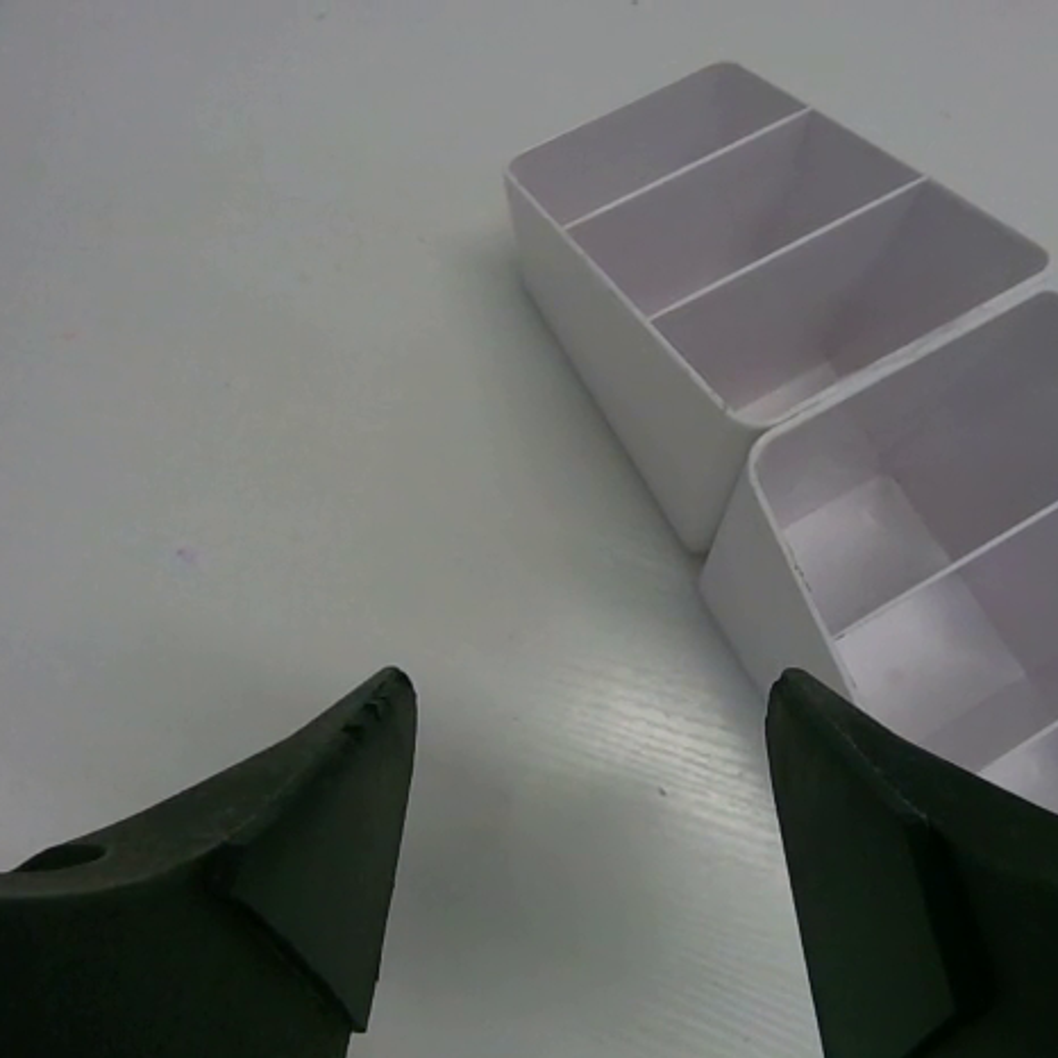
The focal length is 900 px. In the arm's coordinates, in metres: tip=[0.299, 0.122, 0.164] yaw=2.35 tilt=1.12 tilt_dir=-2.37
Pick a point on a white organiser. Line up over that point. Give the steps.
White organiser: pixel (820, 350)
Going straight down, the gripper lands at: (596, 754)
Error right in the image ~ 0.083 m
Error up in the image ~ 0.140 m
Image right, in the arm's axes = (cos(yaw), sin(yaw)) = (cos(2.35), sin(2.35)) = (-0.703, 0.711)
Image up, in the arm's axes = (-sin(yaw), cos(yaw)) = (-0.711, -0.703)
Move = error right * image right + error up * image up = 0.083 * (-0.703, 0.711) + 0.140 * (-0.711, -0.703) = (-0.158, -0.039) m
Target = tip + move = (0.299, 0.122) + (-0.158, -0.039) = (0.141, 0.083) m
Length of the move = sqrt((-0.158)**2 + (-0.039)**2) = 0.163 m
Already lined up (within 0.02 m)? 0.163 >= 0.02, so no
